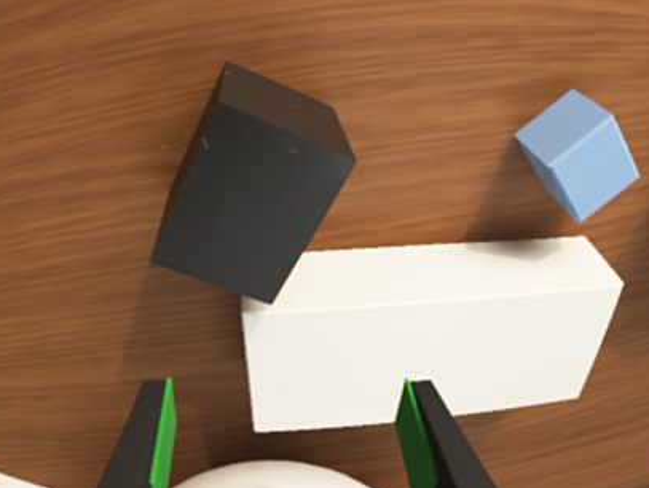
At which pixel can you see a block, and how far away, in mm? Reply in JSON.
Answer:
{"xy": [252, 185], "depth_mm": 161}

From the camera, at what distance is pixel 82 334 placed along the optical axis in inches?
9.71

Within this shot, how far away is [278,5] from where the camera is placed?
0.592 ft

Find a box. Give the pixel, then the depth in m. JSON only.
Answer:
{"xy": [426, 327], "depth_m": 0.214}

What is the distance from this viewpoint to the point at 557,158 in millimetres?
189

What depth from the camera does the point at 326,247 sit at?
236mm

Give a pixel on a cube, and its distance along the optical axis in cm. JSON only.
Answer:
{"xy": [578, 153], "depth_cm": 18.8}

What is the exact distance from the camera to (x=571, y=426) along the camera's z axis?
332mm

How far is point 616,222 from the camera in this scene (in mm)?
247

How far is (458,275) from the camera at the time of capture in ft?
0.727

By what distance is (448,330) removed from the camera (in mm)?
217
